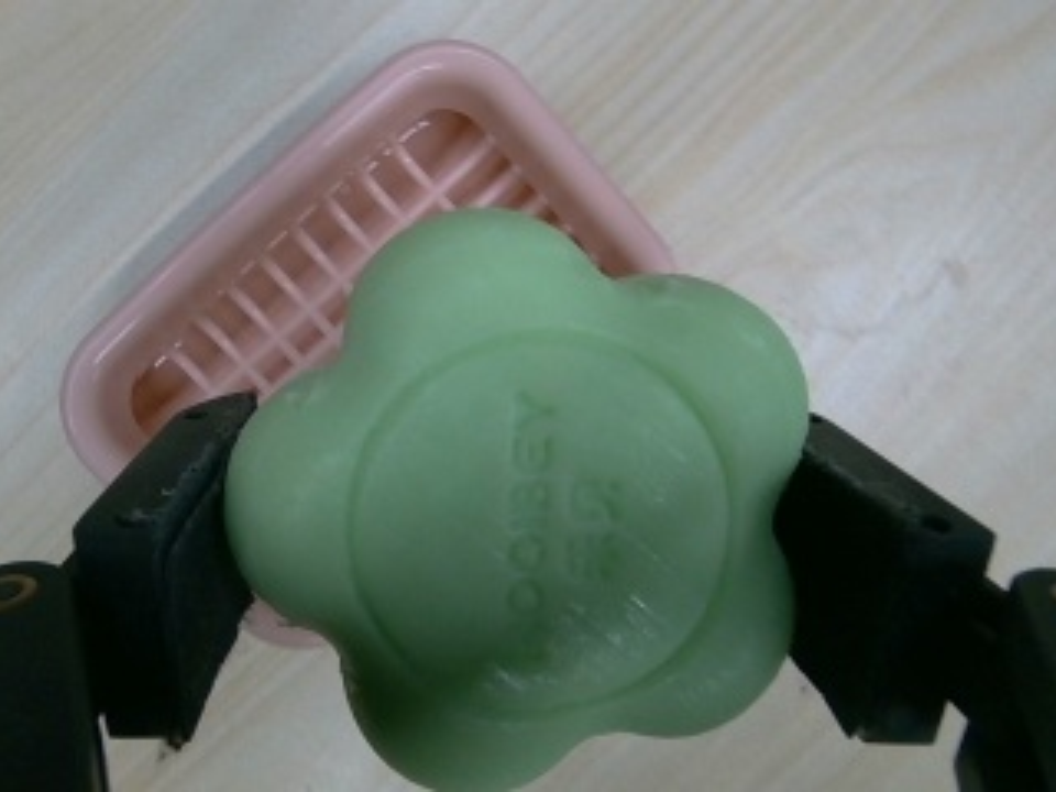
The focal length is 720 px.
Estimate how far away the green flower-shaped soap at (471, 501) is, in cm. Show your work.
Physical size: about 5.9 cm
Endpoints: (226, 482), (769, 524)
Apparent size = sqrt((769 - 226)^2 + (524 - 482)^2) = 545 px
Distance from the camera = focal length * physical size / apparent size = 720 * 5.9 / 545 = 7.8 cm
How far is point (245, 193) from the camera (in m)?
0.15
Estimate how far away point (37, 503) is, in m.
0.18
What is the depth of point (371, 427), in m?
0.07
